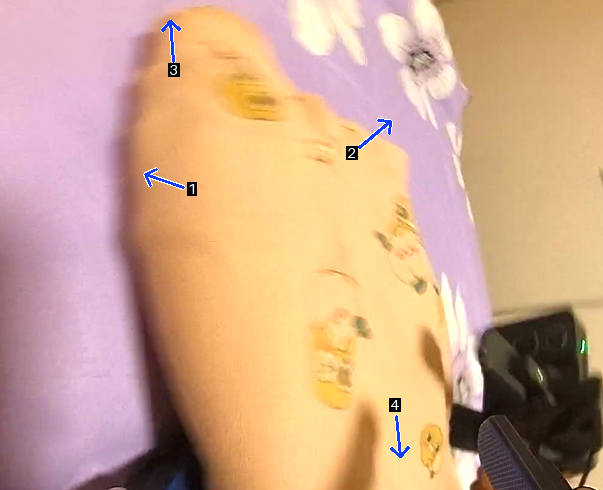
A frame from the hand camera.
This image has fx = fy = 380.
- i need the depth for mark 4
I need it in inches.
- 4.6 inches
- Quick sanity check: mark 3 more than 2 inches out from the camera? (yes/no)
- yes
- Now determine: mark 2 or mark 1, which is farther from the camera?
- mark 2
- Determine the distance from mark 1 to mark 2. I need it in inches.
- 11.8 inches
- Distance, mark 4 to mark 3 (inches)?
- 7.0 inches
